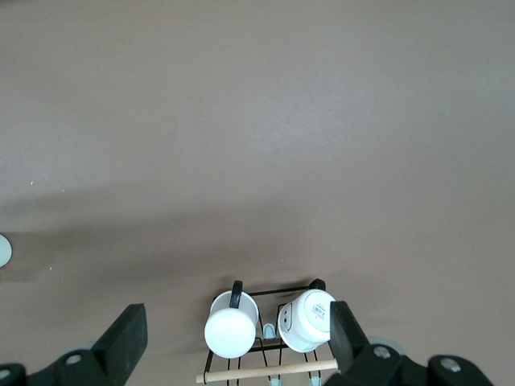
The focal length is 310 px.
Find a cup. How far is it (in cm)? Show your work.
Pixel: (229, 331)
Endpoints: (210, 312), (255, 326)
Span in the image = sqrt((255 - 210)**2 + (326 - 312)**2) = 47 px
True span ~ 8.1 cm
Distance = focal length * true span / span in the image = 310 * 8.1 / 47 = 53.4 cm
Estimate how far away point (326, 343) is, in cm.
62.5
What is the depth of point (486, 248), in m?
0.66
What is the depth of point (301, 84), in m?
0.61
